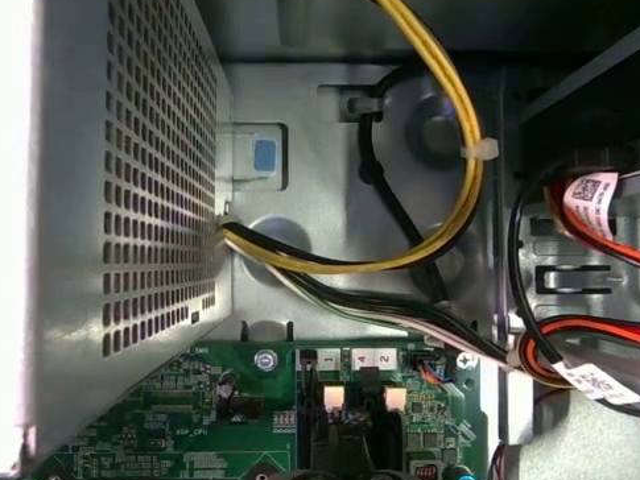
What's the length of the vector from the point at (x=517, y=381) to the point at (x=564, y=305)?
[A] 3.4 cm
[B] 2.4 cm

A

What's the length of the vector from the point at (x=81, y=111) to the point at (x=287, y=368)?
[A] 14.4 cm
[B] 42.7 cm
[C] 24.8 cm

A

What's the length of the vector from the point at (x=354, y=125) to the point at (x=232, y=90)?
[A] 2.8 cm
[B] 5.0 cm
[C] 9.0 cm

B

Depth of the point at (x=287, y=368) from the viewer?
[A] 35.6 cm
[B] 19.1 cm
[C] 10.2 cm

B

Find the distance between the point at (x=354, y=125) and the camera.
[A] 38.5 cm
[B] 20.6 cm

B

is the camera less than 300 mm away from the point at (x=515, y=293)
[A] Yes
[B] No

A

